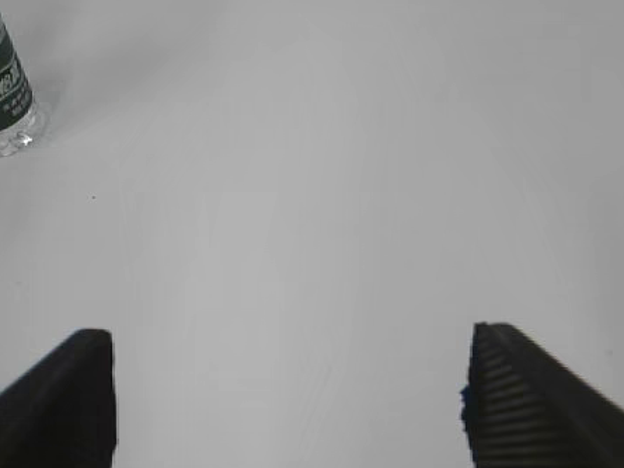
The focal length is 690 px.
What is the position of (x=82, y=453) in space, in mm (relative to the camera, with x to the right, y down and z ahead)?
(-34, 33, 103)

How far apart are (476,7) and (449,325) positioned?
294 mm

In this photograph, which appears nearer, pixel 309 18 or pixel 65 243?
pixel 65 243

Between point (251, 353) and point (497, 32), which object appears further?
point (497, 32)

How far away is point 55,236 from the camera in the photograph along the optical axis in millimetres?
413

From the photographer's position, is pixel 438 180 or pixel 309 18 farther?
pixel 309 18

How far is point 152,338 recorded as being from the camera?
0.376 meters

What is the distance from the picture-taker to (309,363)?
370 mm

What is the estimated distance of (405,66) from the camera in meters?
0.512

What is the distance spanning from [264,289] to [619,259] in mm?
212

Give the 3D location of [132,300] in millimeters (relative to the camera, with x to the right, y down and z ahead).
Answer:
(-102, 38, 389)

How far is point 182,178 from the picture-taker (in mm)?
443

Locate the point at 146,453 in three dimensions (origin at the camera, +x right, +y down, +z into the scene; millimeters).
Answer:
(-82, 108, 339)

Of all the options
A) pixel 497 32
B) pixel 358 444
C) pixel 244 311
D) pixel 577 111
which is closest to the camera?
pixel 358 444

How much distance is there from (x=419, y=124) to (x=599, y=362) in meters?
0.195

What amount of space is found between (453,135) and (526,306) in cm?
13.6

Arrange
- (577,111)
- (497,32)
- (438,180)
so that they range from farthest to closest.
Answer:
(497,32)
(577,111)
(438,180)

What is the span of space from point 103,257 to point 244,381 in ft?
0.384

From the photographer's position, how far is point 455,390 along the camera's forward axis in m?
0.364

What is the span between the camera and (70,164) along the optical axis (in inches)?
17.59

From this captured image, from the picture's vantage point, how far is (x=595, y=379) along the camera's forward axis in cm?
37.0

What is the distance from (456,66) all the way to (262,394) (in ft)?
0.957

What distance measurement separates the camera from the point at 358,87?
1.633 feet
